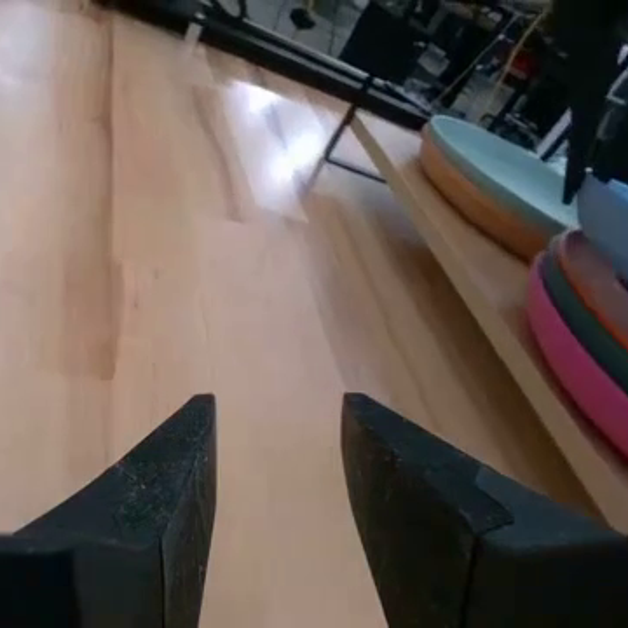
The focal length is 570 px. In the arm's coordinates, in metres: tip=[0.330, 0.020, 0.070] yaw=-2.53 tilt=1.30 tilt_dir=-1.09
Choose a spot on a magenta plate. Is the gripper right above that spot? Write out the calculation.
Magenta plate: at (613, 410)
Spot straight below the gripper: (147, 607)
Offset right in the picture ≈ 0.161 m
Offset up in the picture ≈ 0.078 m
Picture right, in the arm's axes = (cos(yaw), sin(yaw)) = (cos(-2.53), sin(-2.53)) = (-0.819, -0.574)
Picture up, in the arm's axes = (-sin(yaw), cos(yaw)) = (0.574, -0.819)
Move = offset right · picture right + offset up · picture up = 0.161 · (-0.819, -0.574) + 0.078 · (0.574, -0.819) = (-0.087, -0.156) m
Goal = tip + move = (0.330, 0.020) + (-0.087, -0.156) = (0.243, -0.136) m
Length of the move = √((-0.087)² + (-0.156)²) = 0.179 m
Lined up (within 0.02 m)? 0.179 ≥ 0.02, so no
